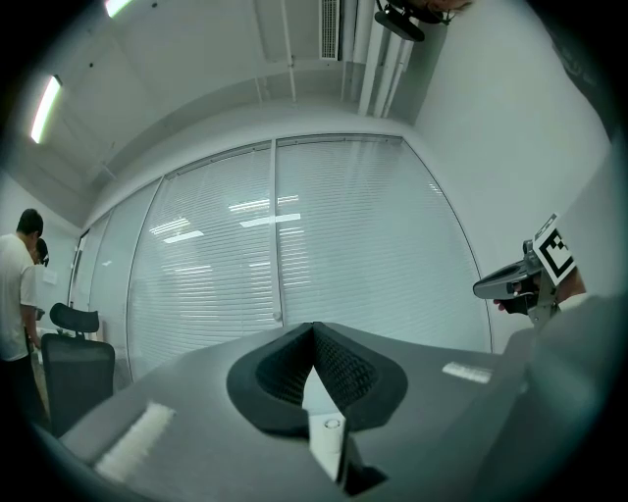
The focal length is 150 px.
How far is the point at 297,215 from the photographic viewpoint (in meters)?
0.723

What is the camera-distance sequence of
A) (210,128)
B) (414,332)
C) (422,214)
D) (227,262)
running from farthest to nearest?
(210,128), (422,214), (227,262), (414,332)

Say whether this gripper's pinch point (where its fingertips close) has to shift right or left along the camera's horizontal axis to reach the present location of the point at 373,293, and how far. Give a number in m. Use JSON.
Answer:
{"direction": "right", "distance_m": 0.241}

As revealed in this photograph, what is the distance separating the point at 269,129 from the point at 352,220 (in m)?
1.082

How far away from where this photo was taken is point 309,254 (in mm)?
648

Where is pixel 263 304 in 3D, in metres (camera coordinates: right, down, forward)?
(-0.204, 0.221, 0.562)

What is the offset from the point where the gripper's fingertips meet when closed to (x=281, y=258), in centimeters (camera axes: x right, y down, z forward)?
(-15.2, -1.7, 53.4)

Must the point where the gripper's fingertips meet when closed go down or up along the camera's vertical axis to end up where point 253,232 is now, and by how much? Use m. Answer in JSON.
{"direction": "up", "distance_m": 0.137}

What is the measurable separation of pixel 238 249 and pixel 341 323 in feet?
1.837

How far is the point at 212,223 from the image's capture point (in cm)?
71.8

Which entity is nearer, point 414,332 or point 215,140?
point 414,332

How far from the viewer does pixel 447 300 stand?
54.1cm

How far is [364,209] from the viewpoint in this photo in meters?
0.728

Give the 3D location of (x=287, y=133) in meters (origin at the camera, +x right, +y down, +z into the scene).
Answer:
(-0.209, -0.916, 0.974)

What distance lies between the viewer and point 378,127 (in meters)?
1.028

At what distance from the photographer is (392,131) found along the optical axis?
101.4 centimetres

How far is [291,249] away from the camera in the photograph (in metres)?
0.658

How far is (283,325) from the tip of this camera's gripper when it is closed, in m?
0.501

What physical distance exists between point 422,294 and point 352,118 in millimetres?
1537

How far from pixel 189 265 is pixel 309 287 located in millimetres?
628

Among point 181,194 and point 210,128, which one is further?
point 210,128

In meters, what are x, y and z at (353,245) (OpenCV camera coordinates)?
(0.182, -0.020, 0.657)

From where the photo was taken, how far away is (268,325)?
532mm

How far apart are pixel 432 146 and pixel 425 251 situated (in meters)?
1.137

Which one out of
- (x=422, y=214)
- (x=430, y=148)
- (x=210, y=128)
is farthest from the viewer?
(x=210, y=128)

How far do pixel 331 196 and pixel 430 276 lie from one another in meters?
0.641

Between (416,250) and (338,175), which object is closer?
(416,250)
